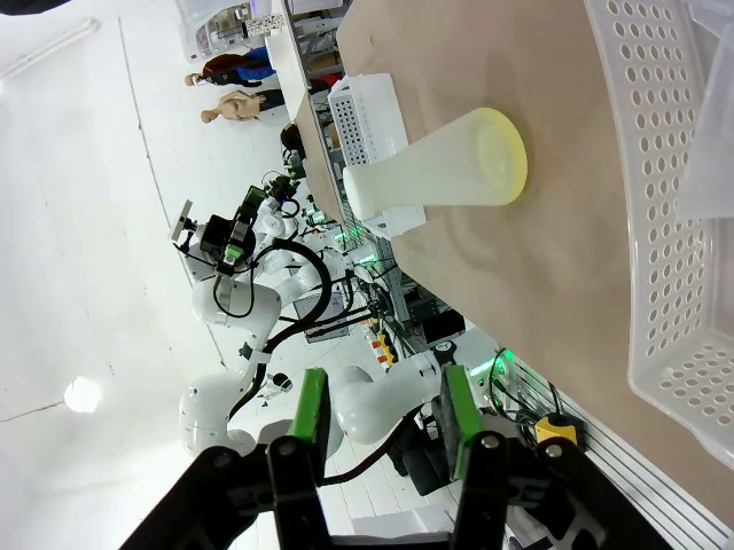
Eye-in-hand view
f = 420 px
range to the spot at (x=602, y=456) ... 0.60 m.
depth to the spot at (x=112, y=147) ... 3.89 m.
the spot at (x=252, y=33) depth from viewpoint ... 1.57 m.
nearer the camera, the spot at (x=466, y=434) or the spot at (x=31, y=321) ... The spot at (x=466, y=434).
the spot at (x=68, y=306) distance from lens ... 3.97 m.
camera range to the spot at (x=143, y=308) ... 4.37 m.
